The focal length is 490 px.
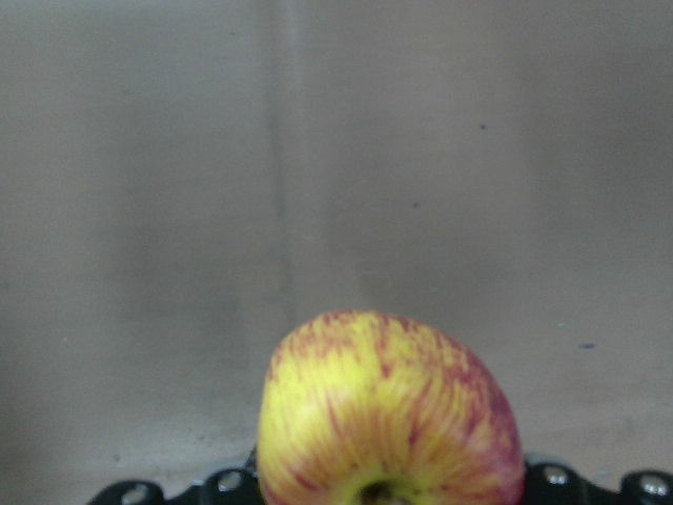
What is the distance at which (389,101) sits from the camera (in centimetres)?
24.2

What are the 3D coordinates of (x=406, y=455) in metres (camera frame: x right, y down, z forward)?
(0.014, 0.041, 0.100)

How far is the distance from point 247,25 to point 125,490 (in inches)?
8.41

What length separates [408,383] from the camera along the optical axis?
0.342 ft

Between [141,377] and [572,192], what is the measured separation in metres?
0.24

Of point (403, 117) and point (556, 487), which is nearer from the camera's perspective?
point (556, 487)

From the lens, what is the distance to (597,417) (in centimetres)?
24.6

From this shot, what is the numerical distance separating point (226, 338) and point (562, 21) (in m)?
0.23

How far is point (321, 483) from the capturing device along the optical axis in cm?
10.0

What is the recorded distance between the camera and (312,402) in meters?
0.10

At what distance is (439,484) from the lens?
0.10 meters

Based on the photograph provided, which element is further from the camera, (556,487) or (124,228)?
(124,228)

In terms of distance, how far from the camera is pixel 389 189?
242 mm

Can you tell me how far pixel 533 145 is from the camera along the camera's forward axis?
0.24 meters

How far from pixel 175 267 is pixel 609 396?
0.23 metres

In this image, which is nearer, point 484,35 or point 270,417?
point 270,417

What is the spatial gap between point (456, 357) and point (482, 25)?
191 mm

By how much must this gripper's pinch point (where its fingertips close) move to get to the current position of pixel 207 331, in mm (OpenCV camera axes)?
(-77, -19, 82)

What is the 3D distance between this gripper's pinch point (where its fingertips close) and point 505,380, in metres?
0.11

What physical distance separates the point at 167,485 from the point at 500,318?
18.5cm

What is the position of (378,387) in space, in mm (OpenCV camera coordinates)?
(8, 28, 103)

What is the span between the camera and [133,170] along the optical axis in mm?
241

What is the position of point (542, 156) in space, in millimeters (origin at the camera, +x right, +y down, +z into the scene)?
(102, -49, 244)

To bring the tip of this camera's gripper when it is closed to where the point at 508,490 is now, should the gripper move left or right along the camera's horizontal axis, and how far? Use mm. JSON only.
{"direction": "right", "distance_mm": 24}

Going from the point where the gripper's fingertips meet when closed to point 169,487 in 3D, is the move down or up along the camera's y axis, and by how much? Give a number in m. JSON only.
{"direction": "down", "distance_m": 0.058}
